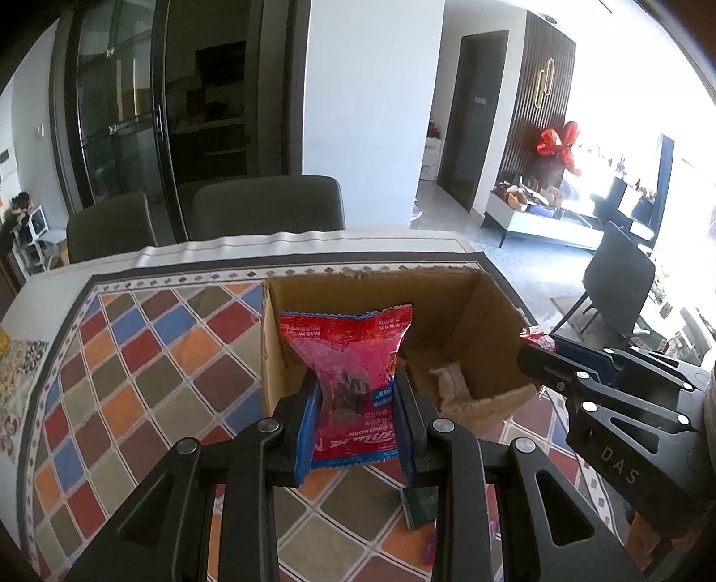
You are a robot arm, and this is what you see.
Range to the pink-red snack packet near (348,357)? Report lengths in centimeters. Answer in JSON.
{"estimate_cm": 11.0}
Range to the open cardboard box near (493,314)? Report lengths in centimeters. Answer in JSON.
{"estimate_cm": 27.2}
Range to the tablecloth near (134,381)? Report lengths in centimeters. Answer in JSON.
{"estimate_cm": 29.3}
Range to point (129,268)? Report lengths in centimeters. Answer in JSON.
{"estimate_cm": 47.3}
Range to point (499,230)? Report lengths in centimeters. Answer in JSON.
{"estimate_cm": 229.3}
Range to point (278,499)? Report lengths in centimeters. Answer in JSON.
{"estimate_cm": 22.5}
